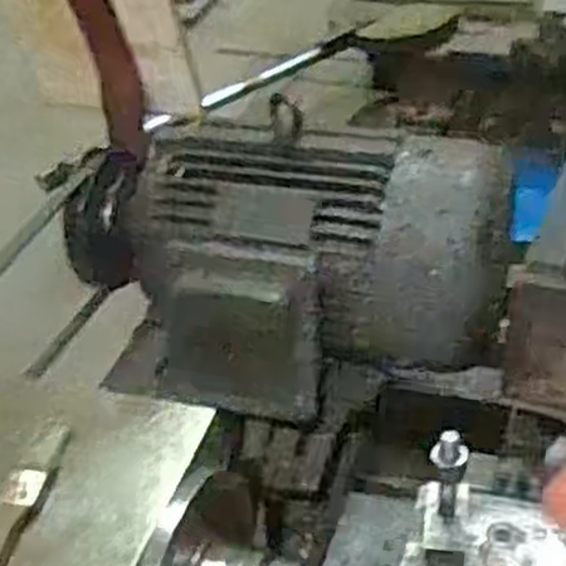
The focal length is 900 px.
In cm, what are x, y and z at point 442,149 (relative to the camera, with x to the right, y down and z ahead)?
(13.0, -10.7, 73.7)

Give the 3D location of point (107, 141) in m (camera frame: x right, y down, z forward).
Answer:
(-0.193, -0.154, 1.047)

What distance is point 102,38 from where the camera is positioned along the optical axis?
3.219 feet

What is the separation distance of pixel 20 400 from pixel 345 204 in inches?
12.11

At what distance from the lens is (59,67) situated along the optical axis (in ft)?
3.409

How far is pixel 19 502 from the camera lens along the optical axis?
1.540 feet

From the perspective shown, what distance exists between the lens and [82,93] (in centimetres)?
107.4

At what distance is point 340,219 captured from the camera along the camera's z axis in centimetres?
72.2

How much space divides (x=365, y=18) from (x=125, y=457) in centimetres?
100.1

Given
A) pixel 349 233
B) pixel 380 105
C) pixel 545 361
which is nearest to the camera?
pixel 545 361

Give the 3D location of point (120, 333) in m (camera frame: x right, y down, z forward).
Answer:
(-0.148, 0.049, 0.840)

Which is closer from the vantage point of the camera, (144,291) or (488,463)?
(488,463)

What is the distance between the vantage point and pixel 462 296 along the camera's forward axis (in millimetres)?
699

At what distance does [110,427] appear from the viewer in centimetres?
50.9

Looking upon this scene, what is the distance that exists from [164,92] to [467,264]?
46.8 centimetres

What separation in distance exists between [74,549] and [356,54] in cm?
109.0

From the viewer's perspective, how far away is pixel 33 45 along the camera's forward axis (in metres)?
1.017

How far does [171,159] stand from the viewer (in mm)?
787

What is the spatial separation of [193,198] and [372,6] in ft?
2.332

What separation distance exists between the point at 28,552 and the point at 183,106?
0.660 meters

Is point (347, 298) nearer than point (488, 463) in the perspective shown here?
No

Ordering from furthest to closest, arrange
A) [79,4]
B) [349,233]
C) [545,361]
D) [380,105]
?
[380,105], [79,4], [349,233], [545,361]

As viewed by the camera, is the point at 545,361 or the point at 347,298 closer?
the point at 545,361
